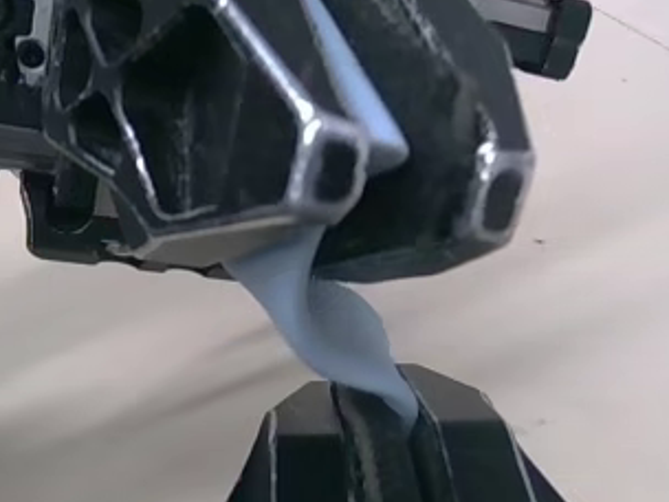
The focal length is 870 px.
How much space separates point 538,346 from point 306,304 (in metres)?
0.22

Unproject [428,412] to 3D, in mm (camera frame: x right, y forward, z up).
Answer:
(8, 75, -14)

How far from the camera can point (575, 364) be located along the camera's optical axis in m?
0.28

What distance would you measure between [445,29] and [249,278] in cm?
2.6

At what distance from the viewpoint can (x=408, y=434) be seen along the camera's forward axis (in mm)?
74

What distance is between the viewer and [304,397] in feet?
0.26

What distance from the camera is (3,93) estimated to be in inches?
4.27

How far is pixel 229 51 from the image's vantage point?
0.215ft

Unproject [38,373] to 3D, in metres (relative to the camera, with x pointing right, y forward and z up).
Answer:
(-0.113, 0.324, -0.047)

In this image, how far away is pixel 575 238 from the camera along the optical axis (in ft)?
1.06

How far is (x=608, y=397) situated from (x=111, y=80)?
0.731ft

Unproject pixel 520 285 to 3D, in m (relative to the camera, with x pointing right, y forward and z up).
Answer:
(0.065, 0.310, -0.012)

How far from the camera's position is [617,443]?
253mm

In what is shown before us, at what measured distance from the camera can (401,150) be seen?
64mm

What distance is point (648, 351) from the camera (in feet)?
0.91

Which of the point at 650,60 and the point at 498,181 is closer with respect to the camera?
the point at 498,181

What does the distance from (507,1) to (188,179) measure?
0.07 m

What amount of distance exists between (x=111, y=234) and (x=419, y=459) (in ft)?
0.20

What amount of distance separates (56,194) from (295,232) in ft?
0.20
